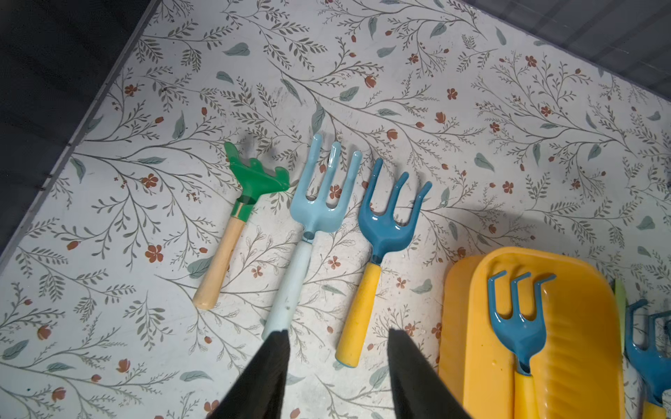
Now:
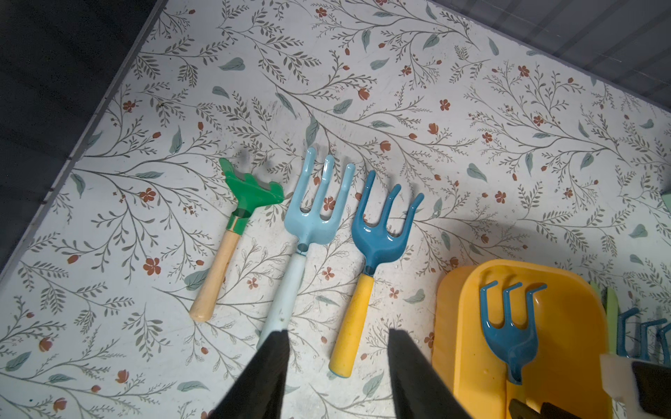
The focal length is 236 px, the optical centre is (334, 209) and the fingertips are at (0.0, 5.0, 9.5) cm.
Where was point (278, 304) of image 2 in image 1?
[284, 293]
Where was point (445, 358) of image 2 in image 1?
[454, 348]
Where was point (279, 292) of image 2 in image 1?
[284, 281]
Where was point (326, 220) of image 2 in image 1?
[333, 208]
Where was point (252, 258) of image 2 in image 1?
[256, 246]
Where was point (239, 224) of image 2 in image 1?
[244, 211]
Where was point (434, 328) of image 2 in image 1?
[442, 319]
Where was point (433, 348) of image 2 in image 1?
[441, 338]
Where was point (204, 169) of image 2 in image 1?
[208, 155]
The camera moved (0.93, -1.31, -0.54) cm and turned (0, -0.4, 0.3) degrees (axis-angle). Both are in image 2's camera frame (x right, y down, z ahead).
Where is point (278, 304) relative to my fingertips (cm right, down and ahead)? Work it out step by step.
Match in image 1: (284, 293)
Lens distortion: small, but non-square pixels can throw off triangulation
Depth ≈ 24.6 cm
Right of the camera ≈ -5.9 cm
Down from the camera ≈ 9.3 cm
From the fingertips = (right, down, depth) - fingertips = (-5.9, 9.3, 24.6) - (0.0, 5.0, 9.5) = (-5.9, 4.3, 15.1) cm
Would the fingertips close on that exact spot? no
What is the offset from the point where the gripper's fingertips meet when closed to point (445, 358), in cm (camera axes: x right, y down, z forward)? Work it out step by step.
Match in image 1: (454, 348)
Lens distortion: small
With the camera's turn undone = (454, 348) rotated by (0, 0.4, -0.3) degrees = (457, 348)
Shift in x = 457 - 445 = 12 px
Pixels from centre = 457 - 334 = 123 px
Depth = (focal length * move right - pixels from centre * move ahead) / shift = (236 * 0.93 - 123 * (-0.54)) / 12 = (219.48 - (-66.42)) / 12 = 285.9 / 12 = 23.8 cm
Right of the camera ≈ 11.2 cm
Down from the camera ≈ 14.1 cm
From the fingertips = (right, down, depth) - fingertips = (11.2, 14.1, 23.8) - (0.0, 5.0, 9.5) = (11.2, 9.1, 14.3) cm
Would the fingertips close on that exact spot? no
